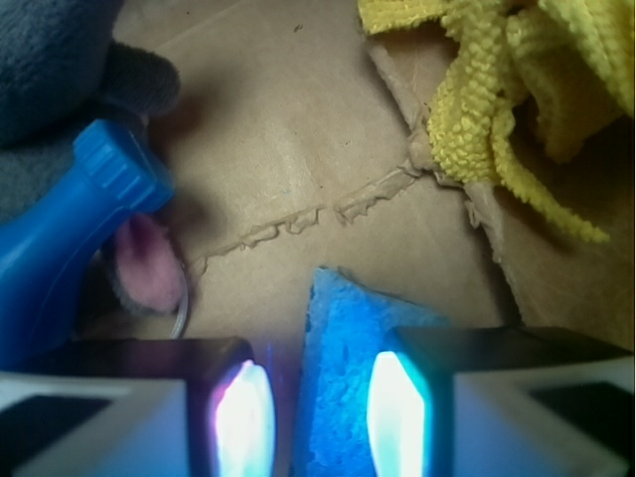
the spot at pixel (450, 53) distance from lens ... 7.7 cm
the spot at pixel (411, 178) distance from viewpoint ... 8.1 cm
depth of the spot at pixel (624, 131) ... 8.0 cm
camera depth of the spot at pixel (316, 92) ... 8.6 cm
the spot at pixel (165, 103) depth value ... 7.1 cm
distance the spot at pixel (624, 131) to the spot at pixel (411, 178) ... 6.4 cm
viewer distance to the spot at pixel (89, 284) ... 8.2 cm
